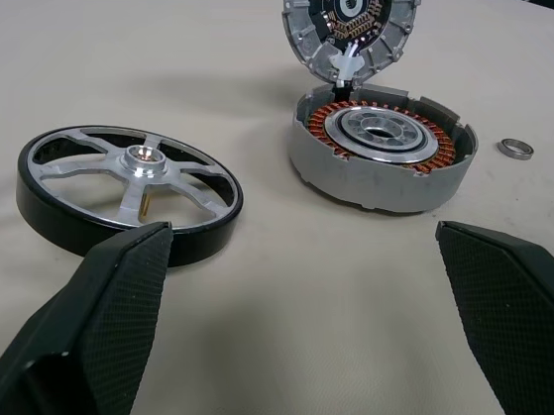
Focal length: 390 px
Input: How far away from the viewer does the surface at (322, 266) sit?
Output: Approximately 15.9 cm.
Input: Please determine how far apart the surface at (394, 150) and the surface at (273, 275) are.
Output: roughly 8.8 cm
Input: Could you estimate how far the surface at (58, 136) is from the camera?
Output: Looks like 15.4 cm.
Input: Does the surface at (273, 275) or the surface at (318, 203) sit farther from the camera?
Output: The surface at (318, 203), I'd say.
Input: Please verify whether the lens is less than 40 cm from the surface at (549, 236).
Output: Yes.
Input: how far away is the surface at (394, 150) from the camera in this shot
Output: Roughly 19.0 cm from the viewpoint.
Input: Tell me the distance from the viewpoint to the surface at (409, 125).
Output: Close to 21.2 cm.
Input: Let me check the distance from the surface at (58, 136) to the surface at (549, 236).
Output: Around 22.4 cm, point to point.
